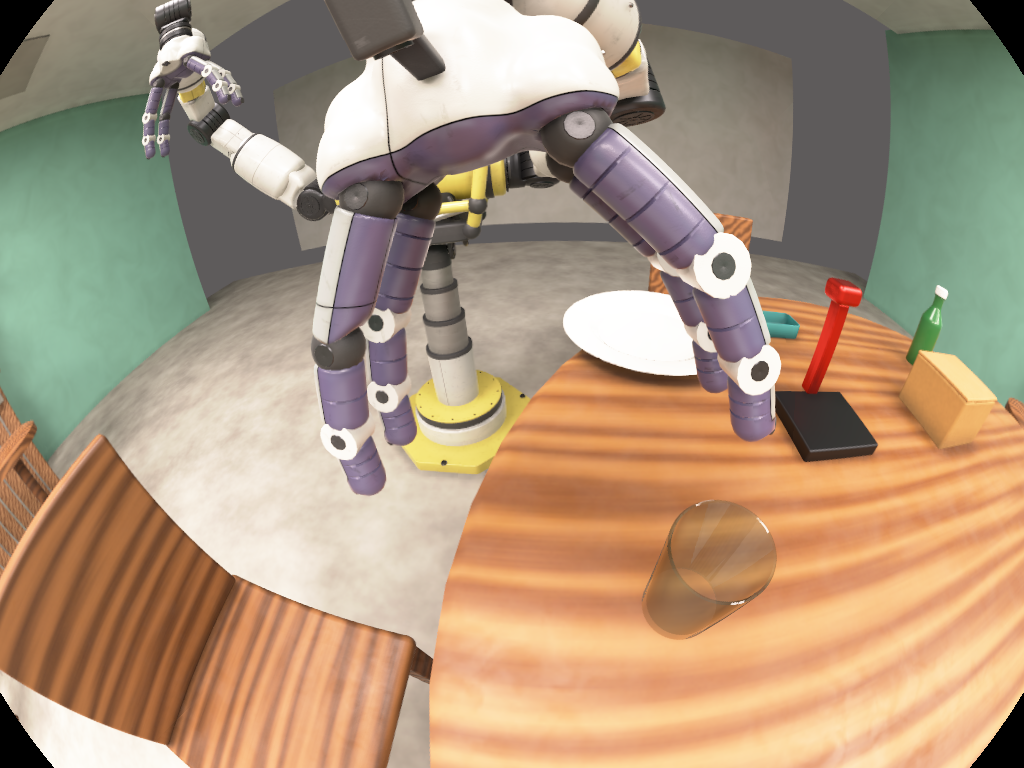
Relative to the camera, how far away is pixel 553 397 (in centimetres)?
42.5

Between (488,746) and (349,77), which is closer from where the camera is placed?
(488,746)

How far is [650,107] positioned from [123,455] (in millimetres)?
3110

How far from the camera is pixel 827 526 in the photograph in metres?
0.230

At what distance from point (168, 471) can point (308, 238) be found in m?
5.642

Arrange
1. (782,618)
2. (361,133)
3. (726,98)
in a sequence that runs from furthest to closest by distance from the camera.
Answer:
(726,98), (782,618), (361,133)

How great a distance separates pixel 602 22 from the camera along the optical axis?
0.588 ft

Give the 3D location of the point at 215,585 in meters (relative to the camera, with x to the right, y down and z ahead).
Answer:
(-0.533, 0.362, 0.418)

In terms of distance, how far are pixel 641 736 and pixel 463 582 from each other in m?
0.174

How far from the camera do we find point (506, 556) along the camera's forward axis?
263 millimetres

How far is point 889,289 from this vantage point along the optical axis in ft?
7.214

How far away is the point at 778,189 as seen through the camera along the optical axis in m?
4.056

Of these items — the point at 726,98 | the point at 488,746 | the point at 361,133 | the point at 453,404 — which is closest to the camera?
the point at 361,133

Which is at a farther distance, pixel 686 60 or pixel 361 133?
pixel 686 60

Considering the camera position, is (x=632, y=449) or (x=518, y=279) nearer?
(x=632, y=449)

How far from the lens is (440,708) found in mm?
164

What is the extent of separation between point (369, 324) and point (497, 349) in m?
1.796

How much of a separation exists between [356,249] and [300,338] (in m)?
2.743

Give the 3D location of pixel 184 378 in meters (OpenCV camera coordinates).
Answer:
(-2.703, -0.045, 2.105)

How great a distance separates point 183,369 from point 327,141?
353.5 cm

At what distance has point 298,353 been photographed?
219.6cm

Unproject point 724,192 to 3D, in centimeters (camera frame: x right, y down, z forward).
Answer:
(326.9, -294.6, 432.5)

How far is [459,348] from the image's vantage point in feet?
4.093
